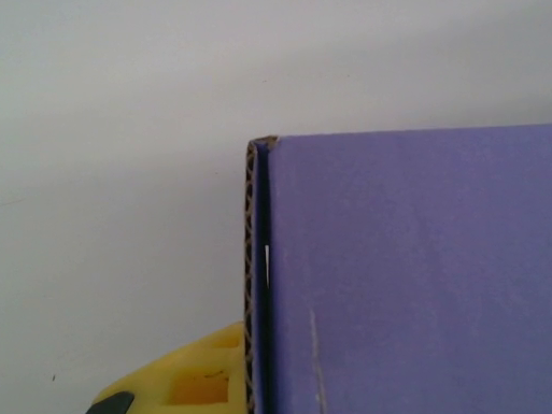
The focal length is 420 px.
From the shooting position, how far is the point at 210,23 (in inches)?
14.41

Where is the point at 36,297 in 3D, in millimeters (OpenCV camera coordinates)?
(-135, 51, 234)

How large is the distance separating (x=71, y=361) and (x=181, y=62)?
9.19 inches

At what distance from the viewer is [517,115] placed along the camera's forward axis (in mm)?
348

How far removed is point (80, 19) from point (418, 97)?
0.970 ft

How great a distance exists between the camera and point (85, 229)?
25.8 centimetres

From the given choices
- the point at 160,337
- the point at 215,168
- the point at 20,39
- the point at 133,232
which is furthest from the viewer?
the point at 20,39

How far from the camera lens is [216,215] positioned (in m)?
0.273

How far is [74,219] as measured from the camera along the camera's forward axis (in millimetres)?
260

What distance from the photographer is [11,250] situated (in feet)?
0.805

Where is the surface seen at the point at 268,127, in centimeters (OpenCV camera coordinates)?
(-0.6, -6.0, 31.4)

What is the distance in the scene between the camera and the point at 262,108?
32.2 centimetres

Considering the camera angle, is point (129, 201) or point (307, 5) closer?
point (129, 201)

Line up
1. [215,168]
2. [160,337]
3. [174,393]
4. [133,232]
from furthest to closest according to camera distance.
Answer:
[215,168]
[133,232]
[160,337]
[174,393]

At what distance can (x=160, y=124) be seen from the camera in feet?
0.998

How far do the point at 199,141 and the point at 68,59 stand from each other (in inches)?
5.32

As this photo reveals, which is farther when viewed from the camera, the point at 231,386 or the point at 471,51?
the point at 471,51

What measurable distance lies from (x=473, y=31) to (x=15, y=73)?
1.330 ft

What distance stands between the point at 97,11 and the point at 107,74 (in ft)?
0.270

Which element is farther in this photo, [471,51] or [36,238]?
[471,51]

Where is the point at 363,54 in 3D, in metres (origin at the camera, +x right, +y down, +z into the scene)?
(0.076, -0.134, 0.367)

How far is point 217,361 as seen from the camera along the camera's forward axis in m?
0.074

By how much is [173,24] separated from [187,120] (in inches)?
4.44
